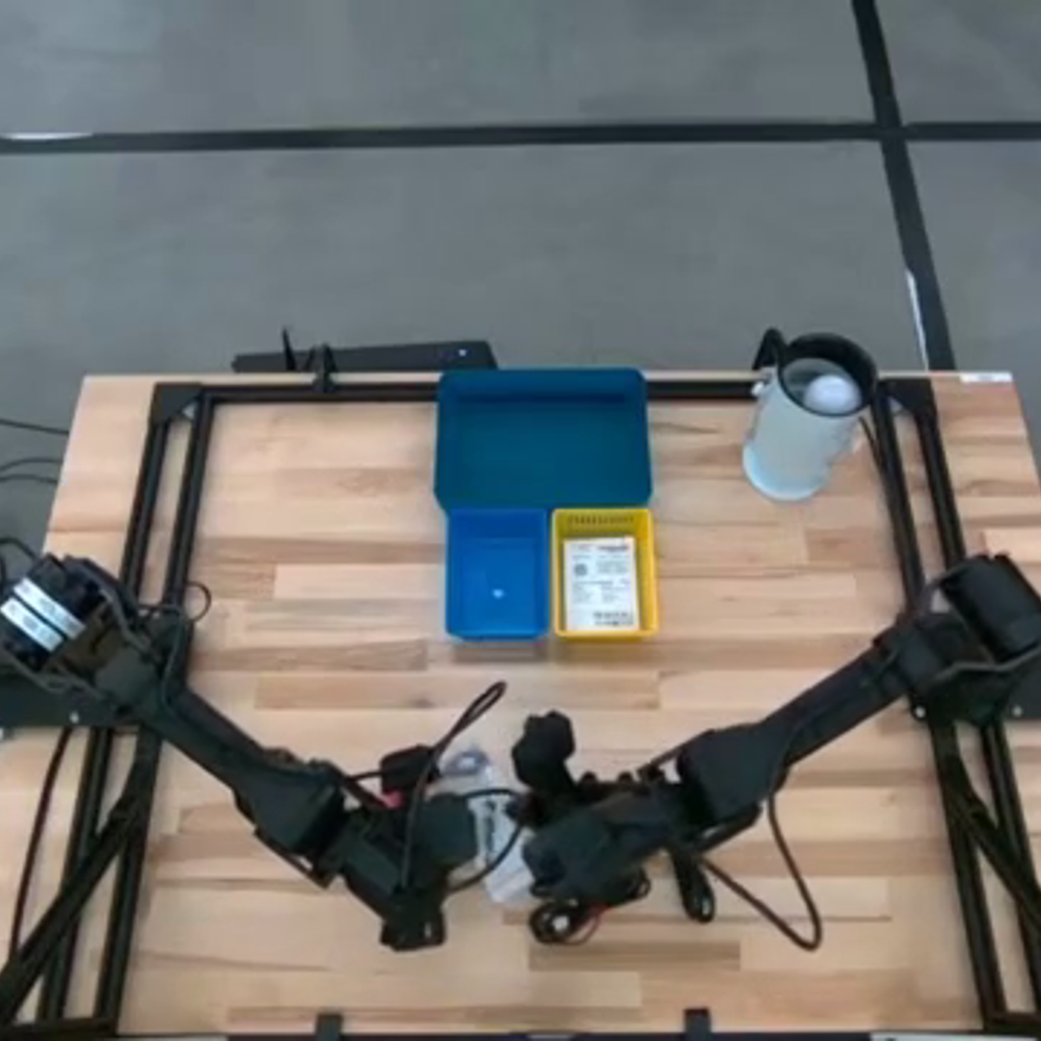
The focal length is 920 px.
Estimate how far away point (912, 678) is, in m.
0.648
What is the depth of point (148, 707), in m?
0.660
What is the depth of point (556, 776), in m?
0.829
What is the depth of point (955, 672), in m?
0.655
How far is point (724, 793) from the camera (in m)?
0.719
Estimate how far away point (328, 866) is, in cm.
74.7
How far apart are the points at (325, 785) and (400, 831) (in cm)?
12.4
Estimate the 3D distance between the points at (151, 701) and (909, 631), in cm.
54.4
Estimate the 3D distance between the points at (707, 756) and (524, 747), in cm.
16.4
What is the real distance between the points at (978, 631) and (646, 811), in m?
0.283
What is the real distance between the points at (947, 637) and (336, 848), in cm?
60.4
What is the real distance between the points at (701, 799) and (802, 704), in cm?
11.4
